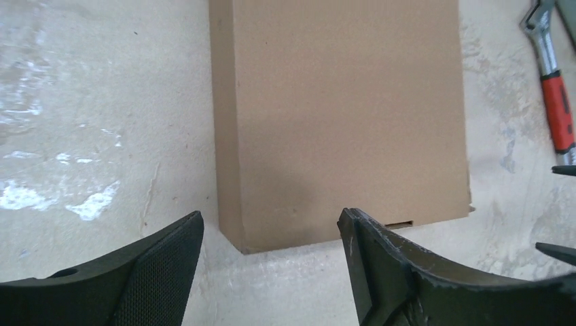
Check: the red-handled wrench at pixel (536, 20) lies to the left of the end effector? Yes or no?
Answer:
No
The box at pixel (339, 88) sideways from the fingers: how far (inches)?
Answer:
Right by 1.5 in
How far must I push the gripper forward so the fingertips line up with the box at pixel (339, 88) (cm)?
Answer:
7.3 cm
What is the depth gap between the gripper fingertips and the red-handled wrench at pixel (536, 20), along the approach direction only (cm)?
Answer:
29.7 cm
